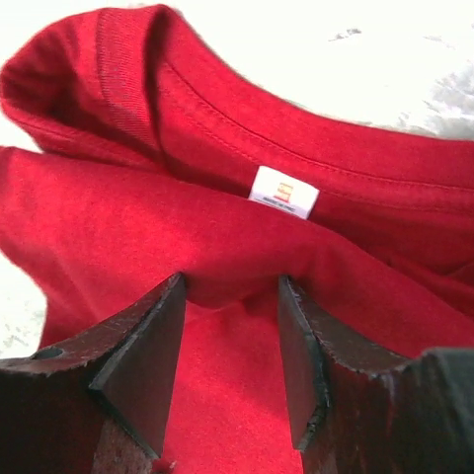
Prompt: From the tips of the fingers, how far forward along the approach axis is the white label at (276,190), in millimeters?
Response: Something like 32mm.

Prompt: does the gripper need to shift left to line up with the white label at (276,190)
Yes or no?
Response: No

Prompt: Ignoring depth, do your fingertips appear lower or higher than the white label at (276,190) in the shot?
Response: In the shot, the fingertips appear lower than the white label at (276,190).

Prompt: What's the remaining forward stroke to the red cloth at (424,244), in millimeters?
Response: 7mm or so.

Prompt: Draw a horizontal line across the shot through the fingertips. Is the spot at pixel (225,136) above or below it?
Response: In the shot, the spot at pixel (225,136) is above the fingertips.

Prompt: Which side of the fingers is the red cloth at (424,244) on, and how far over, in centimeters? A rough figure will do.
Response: 7cm right.

